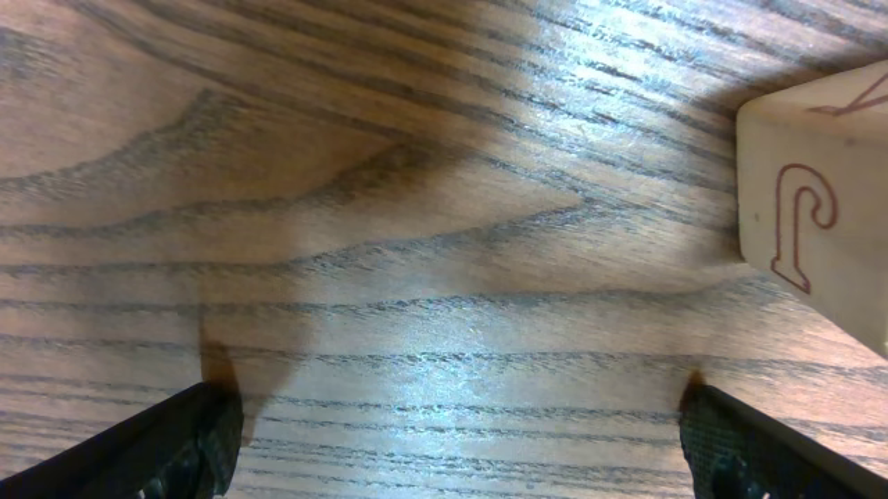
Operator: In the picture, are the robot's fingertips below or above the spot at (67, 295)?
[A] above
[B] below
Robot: B
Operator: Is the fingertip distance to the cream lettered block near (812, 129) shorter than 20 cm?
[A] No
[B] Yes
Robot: B
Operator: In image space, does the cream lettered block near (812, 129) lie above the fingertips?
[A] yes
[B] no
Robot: A
